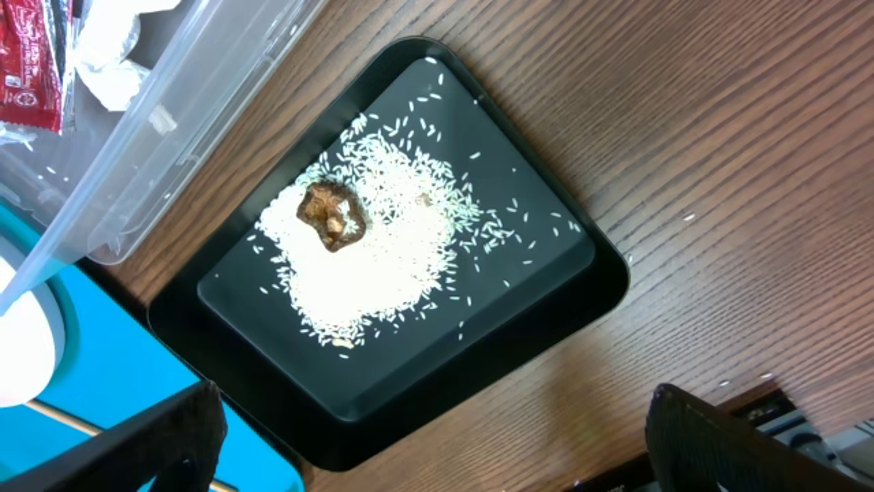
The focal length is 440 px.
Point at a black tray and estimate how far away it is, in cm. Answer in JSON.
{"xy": [337, 425], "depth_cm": 36.0}
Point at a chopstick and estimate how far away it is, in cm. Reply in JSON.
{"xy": [59, 416], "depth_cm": 40.2}
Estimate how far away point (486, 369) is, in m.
0.30
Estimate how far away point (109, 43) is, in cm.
23.6
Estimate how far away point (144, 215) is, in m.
0.31
